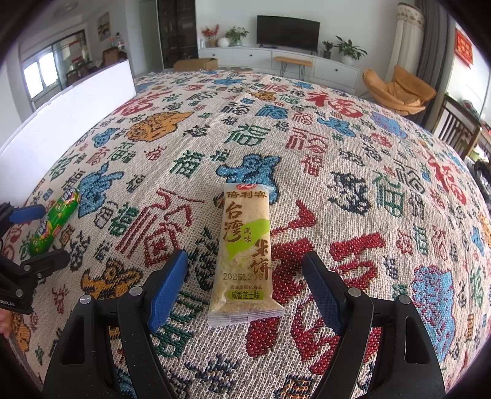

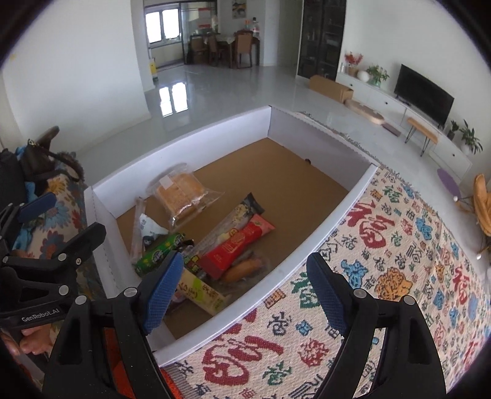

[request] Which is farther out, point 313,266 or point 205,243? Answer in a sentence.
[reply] Given point 313,266 and point 205,243, the farther one from the lens is point 205,243.
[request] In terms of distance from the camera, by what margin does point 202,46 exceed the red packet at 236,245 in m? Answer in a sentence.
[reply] The front-to-back separation from the red packet at 236,245 back to point 202,46 is 3.085 m.
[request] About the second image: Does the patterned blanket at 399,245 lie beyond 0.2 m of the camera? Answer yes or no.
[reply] Yes.
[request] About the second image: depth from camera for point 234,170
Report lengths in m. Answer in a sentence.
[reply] Point 234,170 is at a depth of 0.430 m.
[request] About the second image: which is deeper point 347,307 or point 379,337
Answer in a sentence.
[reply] In terms of distance to the camera, between point 347,307 and point 379,337 the larger belongs to point 379,337.
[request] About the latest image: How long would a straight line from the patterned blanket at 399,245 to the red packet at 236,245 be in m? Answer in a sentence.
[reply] The straight-line distance between the patterned blanket at 399,245 and the red packet at 236,245 is 0.355 m.
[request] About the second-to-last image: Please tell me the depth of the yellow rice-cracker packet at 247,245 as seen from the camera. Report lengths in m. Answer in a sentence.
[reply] The distance from the camera to the yellow rice-cracker packet at 247,245 is 0.110 m.
